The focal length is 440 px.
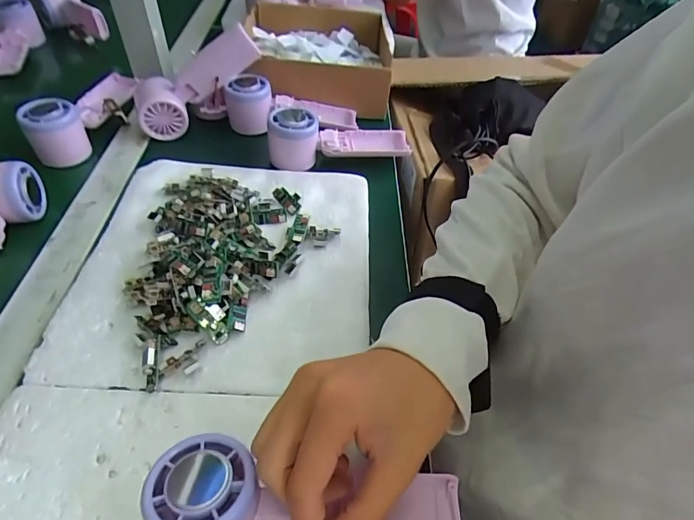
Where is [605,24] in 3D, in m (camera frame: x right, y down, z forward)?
(1.185, -1.080, 2.013)

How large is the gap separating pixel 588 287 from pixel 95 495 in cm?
31.2

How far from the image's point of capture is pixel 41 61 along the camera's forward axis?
67.8 cm

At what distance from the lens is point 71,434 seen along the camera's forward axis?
289 mm

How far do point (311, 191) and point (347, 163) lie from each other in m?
0.08

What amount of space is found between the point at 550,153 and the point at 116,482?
0.36 metres

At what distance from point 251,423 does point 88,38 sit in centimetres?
68.6

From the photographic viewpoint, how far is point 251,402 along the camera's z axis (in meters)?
0.32

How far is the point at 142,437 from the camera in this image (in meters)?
0.29

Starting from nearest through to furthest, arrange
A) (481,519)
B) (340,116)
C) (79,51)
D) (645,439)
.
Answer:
(645,439) < (481,519) < (340,116) < (79,51)

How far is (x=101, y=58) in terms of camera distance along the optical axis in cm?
71.9

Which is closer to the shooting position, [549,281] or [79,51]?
[549,281]

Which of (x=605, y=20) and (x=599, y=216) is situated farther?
(x=605, y=20)

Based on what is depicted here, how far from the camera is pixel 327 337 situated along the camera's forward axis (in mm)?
354

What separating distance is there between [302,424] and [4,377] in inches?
9.89

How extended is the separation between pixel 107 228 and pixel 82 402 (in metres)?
0.18

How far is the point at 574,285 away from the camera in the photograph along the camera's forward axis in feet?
0.80

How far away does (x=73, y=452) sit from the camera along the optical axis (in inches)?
11.09

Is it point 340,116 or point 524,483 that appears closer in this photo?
point 524,483

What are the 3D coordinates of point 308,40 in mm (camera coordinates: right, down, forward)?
(-54, -312, 636)

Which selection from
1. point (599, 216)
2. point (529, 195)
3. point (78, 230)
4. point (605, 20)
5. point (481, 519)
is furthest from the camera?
point (605, 20)

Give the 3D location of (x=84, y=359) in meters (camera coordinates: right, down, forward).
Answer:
(-0.194, 0.074, 0.328)

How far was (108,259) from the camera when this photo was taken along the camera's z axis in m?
0.39
